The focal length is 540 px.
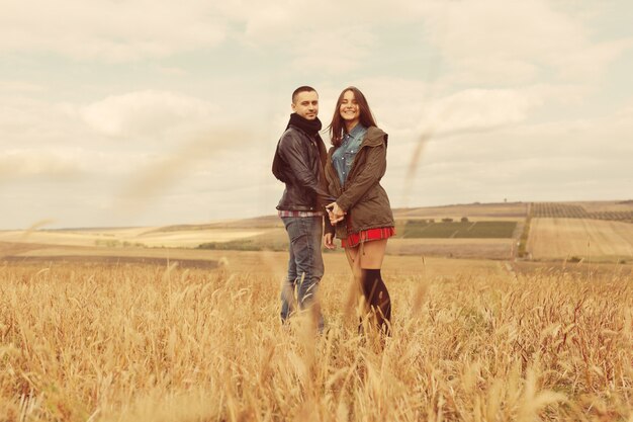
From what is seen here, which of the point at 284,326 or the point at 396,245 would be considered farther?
the point at 396,245

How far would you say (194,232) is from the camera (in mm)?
48062

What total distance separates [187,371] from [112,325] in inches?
41.0

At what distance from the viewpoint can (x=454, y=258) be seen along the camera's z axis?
29109 mm

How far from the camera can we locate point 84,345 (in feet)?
10.6

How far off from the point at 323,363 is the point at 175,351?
0.94 m

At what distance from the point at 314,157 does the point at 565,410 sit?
258cm

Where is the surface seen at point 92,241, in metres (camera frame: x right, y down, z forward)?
(-15.69, 2.13, 38.16)

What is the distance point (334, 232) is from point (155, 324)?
164 centimetres

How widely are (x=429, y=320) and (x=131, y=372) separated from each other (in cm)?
249

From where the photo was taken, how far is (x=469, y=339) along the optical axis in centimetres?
381

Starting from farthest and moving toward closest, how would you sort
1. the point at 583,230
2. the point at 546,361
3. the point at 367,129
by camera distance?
the point at 583,230, the point at 367,129, the point at 546,361

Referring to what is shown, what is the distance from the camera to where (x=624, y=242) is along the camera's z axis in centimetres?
3541

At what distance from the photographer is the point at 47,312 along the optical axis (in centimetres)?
387

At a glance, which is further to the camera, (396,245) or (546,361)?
(396,245)

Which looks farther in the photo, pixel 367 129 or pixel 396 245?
pixel 396 245

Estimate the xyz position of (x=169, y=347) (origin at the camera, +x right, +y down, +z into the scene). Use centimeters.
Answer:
(-70, 65, 260)

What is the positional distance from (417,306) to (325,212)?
241 centimetres

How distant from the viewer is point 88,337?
326 centimetres

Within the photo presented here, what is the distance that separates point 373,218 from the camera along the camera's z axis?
4137 millimetres

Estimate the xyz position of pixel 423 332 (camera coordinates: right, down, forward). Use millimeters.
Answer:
(715, 813, 3650)

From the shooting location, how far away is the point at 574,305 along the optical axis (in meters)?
5.01

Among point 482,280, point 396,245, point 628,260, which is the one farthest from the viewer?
point 396,245
